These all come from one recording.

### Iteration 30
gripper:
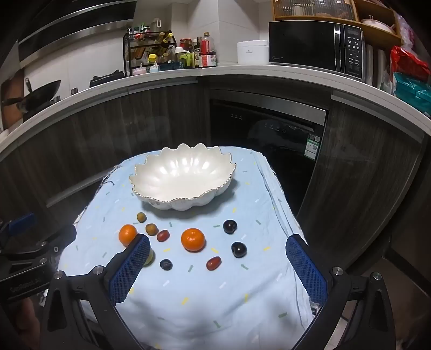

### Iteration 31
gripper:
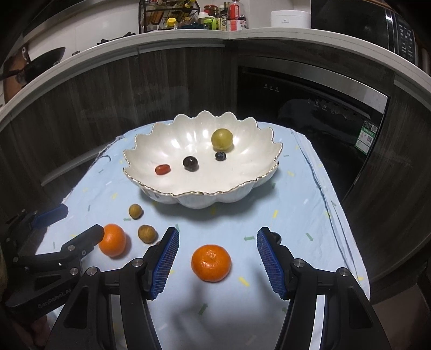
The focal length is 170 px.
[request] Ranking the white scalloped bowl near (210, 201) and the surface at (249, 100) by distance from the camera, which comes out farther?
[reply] the surface at (249, 100)
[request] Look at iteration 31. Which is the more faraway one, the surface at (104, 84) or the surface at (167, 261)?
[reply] the surface at (104, 84)
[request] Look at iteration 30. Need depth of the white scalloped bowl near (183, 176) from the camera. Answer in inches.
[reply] approximately 19.8 in
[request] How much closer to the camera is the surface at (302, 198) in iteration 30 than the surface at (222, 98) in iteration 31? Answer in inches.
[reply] 4.5 in
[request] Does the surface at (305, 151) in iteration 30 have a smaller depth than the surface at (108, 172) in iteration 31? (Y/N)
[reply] N
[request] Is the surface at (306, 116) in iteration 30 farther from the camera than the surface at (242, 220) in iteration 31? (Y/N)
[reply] Y
